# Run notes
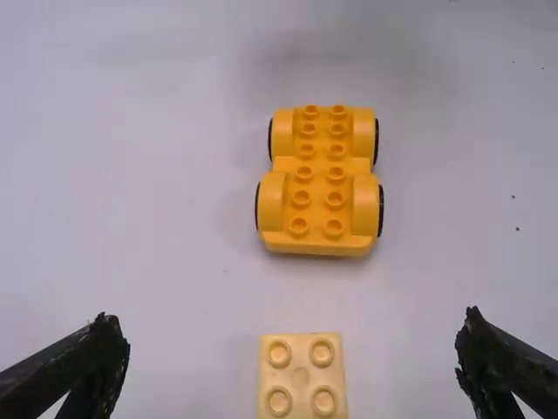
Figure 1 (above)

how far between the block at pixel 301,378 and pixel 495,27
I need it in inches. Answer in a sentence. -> The direct distance between the block at pixel 301,378 and pixel 495,27 works out to 11.9 inches.
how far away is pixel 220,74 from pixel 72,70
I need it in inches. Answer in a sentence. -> A string stretched from pixel 72,70 to pixel 220,74 would measure 5.2 inches.
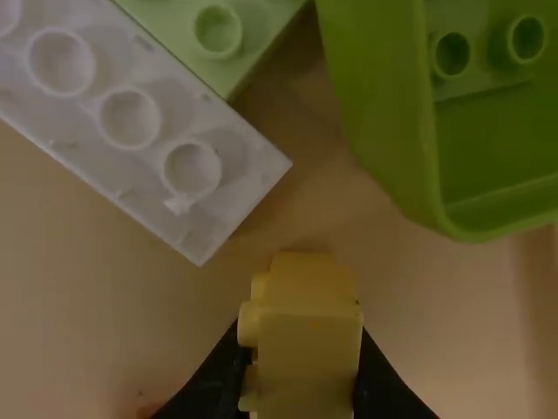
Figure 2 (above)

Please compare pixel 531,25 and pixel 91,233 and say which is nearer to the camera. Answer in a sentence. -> When pixel 531,25 and pixel 91,233 are compared by distance to the camera, the closer is pixel 531,25.
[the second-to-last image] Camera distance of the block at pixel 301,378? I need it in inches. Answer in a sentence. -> In camera coordinates, the block at pixel 301,378 has a depth of 4.8 inches.
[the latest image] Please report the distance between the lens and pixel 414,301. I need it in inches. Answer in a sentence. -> The range from the camera to pixel 414,301 is 4.0 inches.
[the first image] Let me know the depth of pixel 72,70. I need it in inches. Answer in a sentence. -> In camera coordinates, pixel 72,70 has a depth of 11.3 inches.
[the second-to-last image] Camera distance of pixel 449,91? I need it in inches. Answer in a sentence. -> The photo places pixel 449,91 at a depth of 9.2 inches.
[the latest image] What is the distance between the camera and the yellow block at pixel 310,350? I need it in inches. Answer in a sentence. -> From the lens, the yellow block at pixel 310,350 is about 2.5 inches away.
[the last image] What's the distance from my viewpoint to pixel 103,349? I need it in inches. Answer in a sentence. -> By my estimate, pixel 103,349 is 3.8 inches from the camera.
